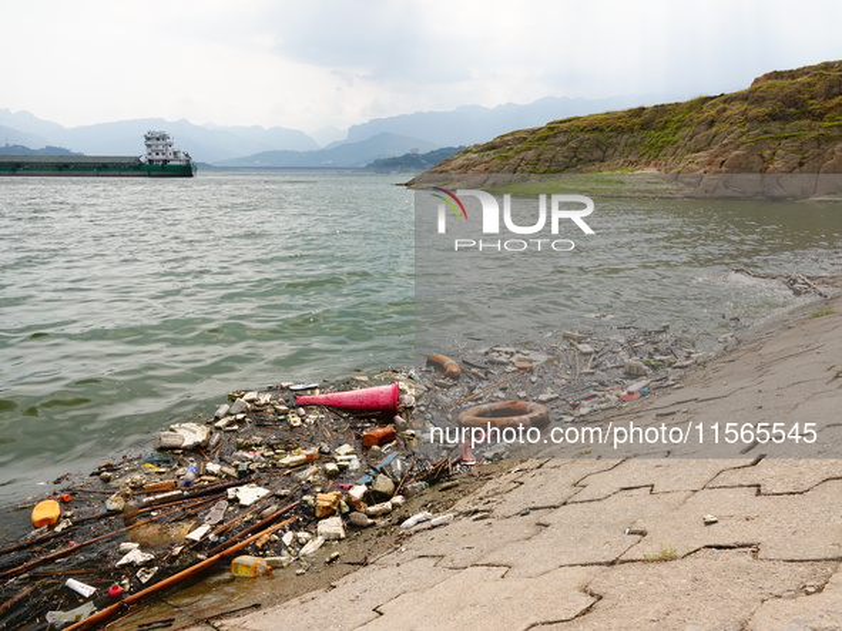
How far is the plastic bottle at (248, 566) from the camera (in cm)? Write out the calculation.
Endpoints: (230, 565), (272, 568)
Physical span ≈ 34.5 cm
Span in the image = √((272 − 230)² + (568 − 565)²) = 42 px
Focal length ≈ 510 px
Depth = focal length × physical span / span in the image = 510 × 34.5 / 42 = 418.9 cm
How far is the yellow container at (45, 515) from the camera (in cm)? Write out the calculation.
Endpoints: (30, 513), (60, 513)
Physical span ≈ 29.1 cm
Span in the image = 60 − 30 = 30 px
Depth = focal length × physical span / span in the image = 510 × 29.1 / 30 = 494.7 cm
